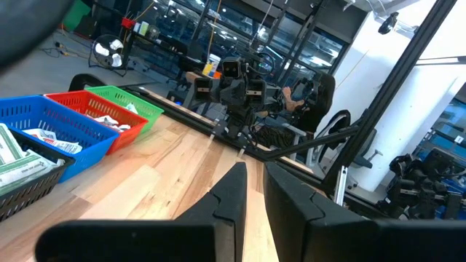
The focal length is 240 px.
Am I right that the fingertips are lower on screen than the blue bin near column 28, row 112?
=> Yes
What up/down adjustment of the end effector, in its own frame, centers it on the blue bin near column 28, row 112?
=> Down: 0.042 m
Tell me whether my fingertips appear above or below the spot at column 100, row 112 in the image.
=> Below
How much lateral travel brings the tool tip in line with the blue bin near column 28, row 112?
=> Left: 0.345 m
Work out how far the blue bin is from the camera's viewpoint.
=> 0.377 m
